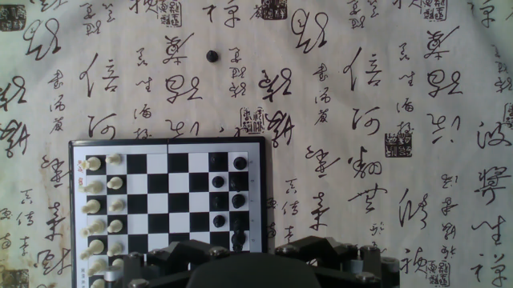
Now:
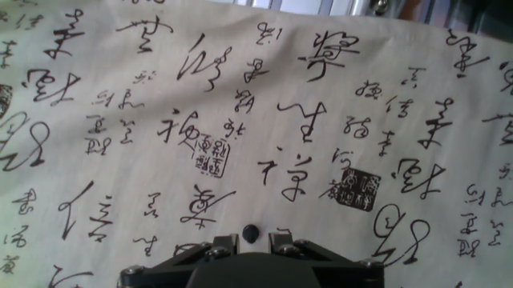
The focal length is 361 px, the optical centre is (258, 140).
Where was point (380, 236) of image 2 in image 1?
[298, 33]
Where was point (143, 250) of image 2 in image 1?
[145, 89]
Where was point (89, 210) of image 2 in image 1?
[100, 72]
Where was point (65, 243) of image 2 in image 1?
[91, 99]
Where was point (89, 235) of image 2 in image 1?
[105, 89]
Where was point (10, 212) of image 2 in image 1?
[48, 89]
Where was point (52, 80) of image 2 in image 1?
out of view
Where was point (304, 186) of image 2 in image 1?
[238, 15]
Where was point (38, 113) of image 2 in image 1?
[47, 17]
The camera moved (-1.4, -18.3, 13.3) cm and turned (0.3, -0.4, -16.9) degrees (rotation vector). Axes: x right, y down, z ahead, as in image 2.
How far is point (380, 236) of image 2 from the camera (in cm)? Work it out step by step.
Match in image 1: (298, 33)
Lens distortion: small
With the camera's turn undone = (298, 33) rotated by (-0.3, 0.4, 16.9) degrees = (330, 52)
Disparity in y = 52 - 236 = -184 px
Pixels from centre = 52 - 140 = -88 px
Depth = (focal length * move down - pixels from centre * move ahead) / disparity = (361 * (-18.3) - (-88) * 13.3) / (-184) = (-6606.3 - (-1170.4)) / (-184) = -5435.9 / (-184) = 29.5 cm
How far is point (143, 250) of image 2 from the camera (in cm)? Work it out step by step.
Match in image 1: (145, 89)
Lens distortion: small
With the camera's turn undone = (145, 89) rotated by (-0.3, 0.4, 16.9) degrees = (167, 61)
Disparity in y = 61 - 250 = -189 px
Pixels from centre = 61 - 140 = -79 px
Depth = (focal length * move down - pixels from centre * move ahead) / disparity = (361 * (-18.3) - (-79) * 13.3) / (-189) = (-6606.3 - (-1050.7)) / (-189) = -5555.6 / (-189) = 29.4 cm
